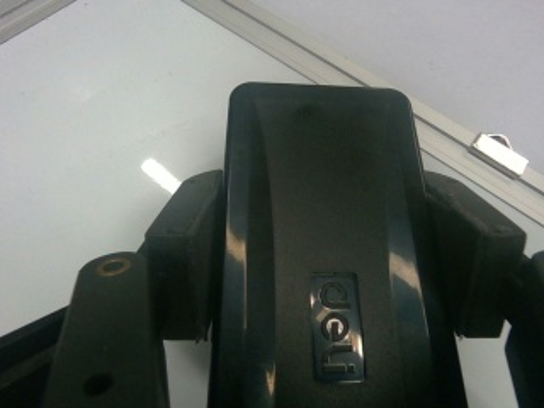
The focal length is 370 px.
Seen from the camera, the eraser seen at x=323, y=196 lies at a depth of 86 millimeters.
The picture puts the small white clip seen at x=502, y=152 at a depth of 122 millimeters.
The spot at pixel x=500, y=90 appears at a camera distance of 149 millimeters.
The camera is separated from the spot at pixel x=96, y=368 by 49 millimeters.
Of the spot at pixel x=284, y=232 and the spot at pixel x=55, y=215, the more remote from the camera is the spot at pixel x=55, y=215.
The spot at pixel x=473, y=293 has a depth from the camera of 71 millimeters.
